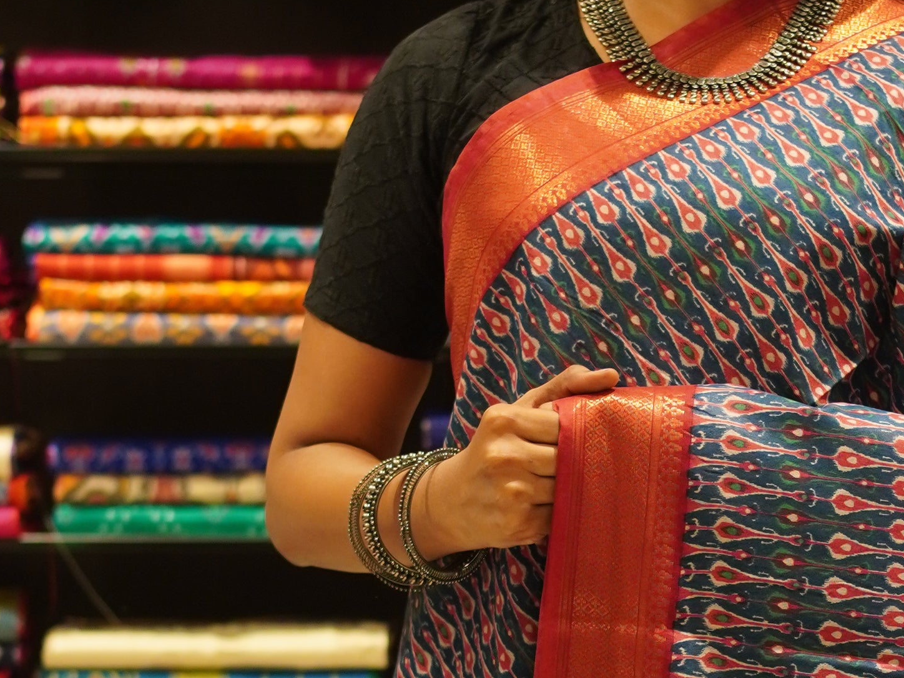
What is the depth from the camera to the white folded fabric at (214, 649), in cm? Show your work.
Edges: (42, 644), (389, 644)
Real span across the line of sight ≈ 39.4 cm
Apparent span = 389 - 42 = 347 px
Focal length ≈ 2440 px
Depth = focal length * real span / apparent span = 2440 * 39.4 / 347 = 277.0 cm
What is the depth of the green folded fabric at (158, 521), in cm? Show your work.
Edges: (50, 521), (265, 521)
Real span across the line of sight ≈ 24.3 cm
Apparent span = 265 - 50 = 215 px
Depth = focal length * real span / apparent span = 2440 * 24.3 / 215 = 275.8 cm
